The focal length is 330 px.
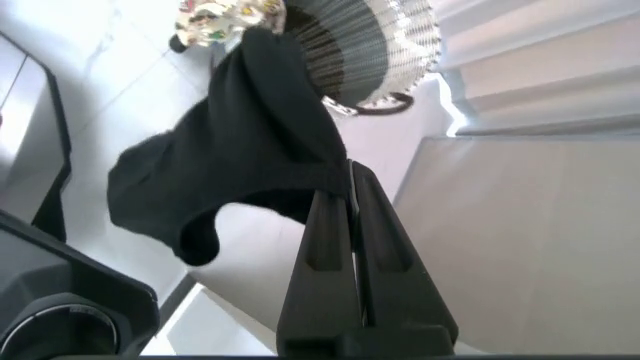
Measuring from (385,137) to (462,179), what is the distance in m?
0.336

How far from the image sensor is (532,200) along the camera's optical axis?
3.323 feet

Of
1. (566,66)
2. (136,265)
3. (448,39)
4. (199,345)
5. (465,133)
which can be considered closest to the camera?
(199,345)

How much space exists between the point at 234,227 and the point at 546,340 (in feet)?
2.809

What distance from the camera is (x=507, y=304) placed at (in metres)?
0.878

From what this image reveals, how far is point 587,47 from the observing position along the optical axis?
3.416 ft

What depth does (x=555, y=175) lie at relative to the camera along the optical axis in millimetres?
1020

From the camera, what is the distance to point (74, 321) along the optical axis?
307 mm

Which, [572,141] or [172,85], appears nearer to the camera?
[172,85]

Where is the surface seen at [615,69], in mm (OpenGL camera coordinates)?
(986, 366, -1051)

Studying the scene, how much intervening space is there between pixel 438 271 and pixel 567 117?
2.676 ft

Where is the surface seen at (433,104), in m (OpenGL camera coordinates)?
(0.538, 0.351, -1.488)

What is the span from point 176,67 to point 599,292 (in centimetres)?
119.7

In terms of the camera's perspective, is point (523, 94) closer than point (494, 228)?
No

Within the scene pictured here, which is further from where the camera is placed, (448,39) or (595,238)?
(448,39)

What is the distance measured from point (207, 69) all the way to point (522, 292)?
41.61 inches

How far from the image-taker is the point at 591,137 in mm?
1043

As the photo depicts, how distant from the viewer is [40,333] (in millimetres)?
287

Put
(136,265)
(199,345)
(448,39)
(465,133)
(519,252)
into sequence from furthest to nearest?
1. (465,133)
2. (448,39)
3. (519,252)
4. (136,265)
5. (199,345)

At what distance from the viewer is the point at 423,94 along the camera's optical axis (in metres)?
1.434

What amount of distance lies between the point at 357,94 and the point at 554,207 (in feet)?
2.247

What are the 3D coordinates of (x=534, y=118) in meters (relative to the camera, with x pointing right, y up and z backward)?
(0.900, 0.256, -1.322)

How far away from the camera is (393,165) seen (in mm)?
1351
